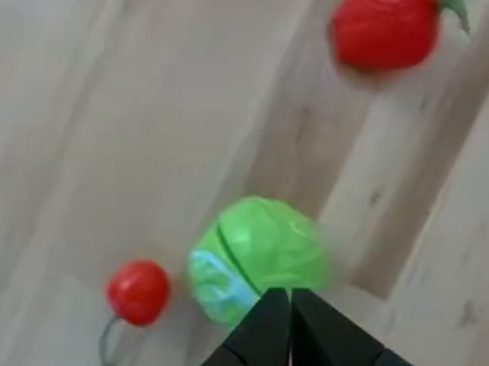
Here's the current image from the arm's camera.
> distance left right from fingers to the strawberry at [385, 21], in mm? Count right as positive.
+36
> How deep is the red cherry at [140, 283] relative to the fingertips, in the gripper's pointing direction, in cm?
6.6
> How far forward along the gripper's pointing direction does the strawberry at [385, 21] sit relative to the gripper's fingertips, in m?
0.084
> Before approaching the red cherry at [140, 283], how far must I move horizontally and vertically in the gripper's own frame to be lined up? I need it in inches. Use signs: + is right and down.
[-2.2, +1.0]
